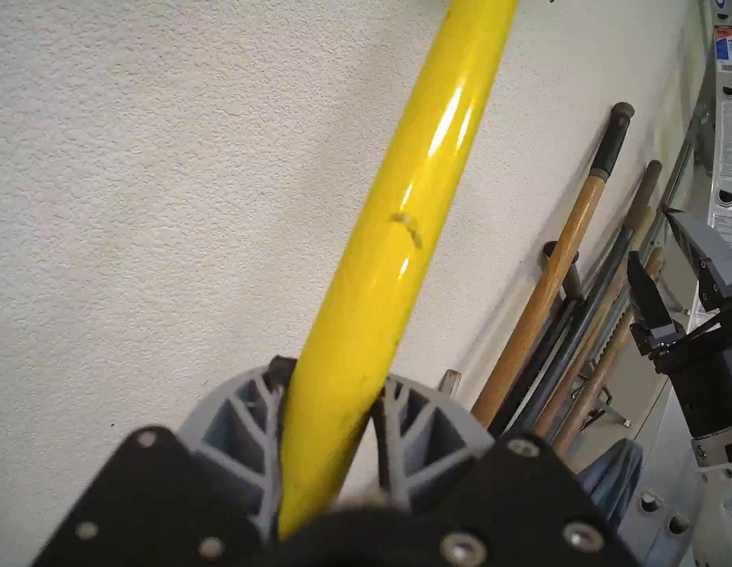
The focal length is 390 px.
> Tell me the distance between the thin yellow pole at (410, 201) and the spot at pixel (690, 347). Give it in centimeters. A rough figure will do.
about 29 centimeters
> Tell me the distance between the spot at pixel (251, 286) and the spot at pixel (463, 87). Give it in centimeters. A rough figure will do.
about 26 centimeters
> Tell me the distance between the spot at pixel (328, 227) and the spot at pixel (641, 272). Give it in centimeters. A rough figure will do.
about 30 centimeters
